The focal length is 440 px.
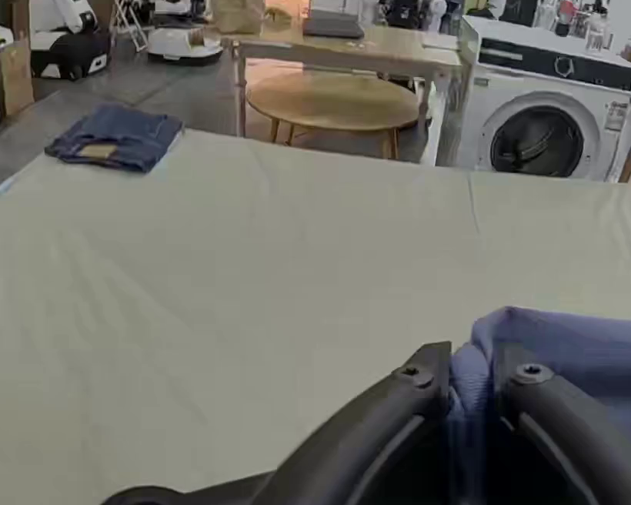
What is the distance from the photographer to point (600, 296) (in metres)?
0.616

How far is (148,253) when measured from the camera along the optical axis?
68.3 centimetres

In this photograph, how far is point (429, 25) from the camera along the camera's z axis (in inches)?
91.96

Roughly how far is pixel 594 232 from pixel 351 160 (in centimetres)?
57.4

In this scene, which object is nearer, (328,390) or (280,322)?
(328,390)

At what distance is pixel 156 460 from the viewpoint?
1.399ft

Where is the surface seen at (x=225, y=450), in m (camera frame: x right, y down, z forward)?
(-0.105, 0.208, 0.444)

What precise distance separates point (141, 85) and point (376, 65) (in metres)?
2.391

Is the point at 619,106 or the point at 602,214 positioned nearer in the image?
the point at 602,214

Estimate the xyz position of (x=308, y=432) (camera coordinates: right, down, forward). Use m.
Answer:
(-0.018, 0.194, 0.464)

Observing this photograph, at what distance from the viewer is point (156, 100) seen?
2848 mm

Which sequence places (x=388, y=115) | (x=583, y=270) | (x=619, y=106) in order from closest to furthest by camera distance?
(x=583, y=270)
(x=619, y=106)
(x=388, y=115)

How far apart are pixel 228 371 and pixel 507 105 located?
1200 mm

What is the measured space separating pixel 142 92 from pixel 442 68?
2.429m

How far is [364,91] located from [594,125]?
103.0cm

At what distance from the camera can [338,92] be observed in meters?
1.851

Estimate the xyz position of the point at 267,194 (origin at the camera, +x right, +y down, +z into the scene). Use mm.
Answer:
(-96, -109, 864)

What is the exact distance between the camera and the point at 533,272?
67.7cm

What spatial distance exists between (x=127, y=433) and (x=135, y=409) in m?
0.032

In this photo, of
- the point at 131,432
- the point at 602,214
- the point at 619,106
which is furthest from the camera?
the point at 619,106

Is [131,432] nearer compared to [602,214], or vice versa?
[131,432]

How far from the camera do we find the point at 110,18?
3.742 m

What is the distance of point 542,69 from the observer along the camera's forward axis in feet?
3.799
